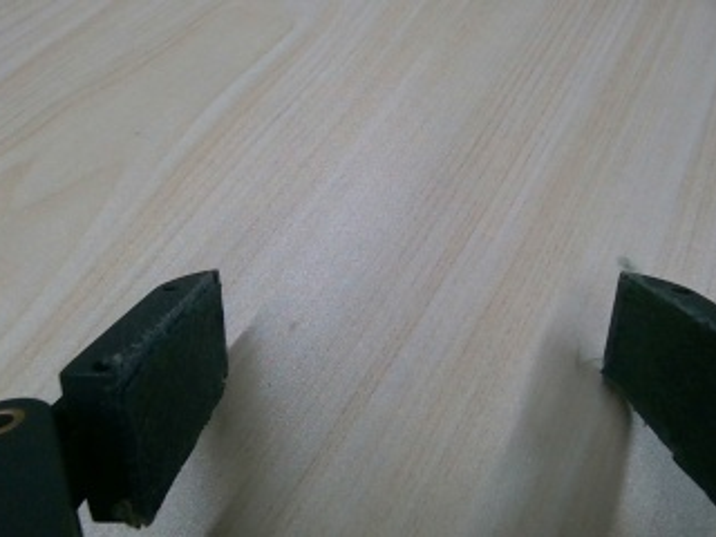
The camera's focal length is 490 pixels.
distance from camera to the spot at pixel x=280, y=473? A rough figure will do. approx. 94 mm
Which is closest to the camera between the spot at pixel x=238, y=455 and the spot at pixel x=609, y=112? the spot at pixel x=238, y=455
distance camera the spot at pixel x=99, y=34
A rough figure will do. approx. 156 mm
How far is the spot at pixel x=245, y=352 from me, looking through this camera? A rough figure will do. approx. 105 mm
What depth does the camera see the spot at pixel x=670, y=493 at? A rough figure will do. approx. 90 mm
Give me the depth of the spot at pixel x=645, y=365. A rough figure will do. approx. 79 mm
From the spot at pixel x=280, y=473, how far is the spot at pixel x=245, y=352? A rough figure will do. approx. 26 mm
